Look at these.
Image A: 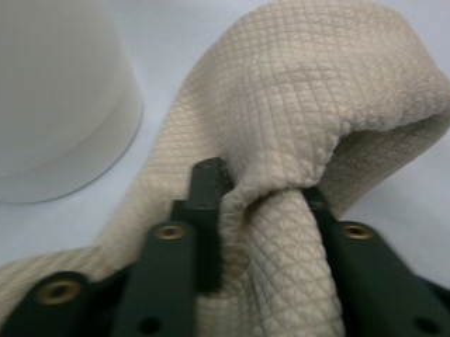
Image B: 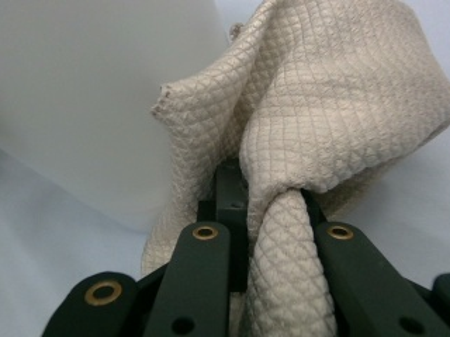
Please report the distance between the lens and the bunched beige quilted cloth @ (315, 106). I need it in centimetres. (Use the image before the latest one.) 8.1 cm
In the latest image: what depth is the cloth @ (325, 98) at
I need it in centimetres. 9.0 cm
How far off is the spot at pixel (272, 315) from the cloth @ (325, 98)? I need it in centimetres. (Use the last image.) 6.2 cm
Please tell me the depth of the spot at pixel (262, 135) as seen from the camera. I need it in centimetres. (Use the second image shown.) 9.1 cm
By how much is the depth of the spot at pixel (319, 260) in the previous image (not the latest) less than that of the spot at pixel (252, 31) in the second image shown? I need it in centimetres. 2.6 cm
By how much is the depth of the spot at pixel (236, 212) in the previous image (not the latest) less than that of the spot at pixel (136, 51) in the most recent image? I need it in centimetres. 2.5 cm
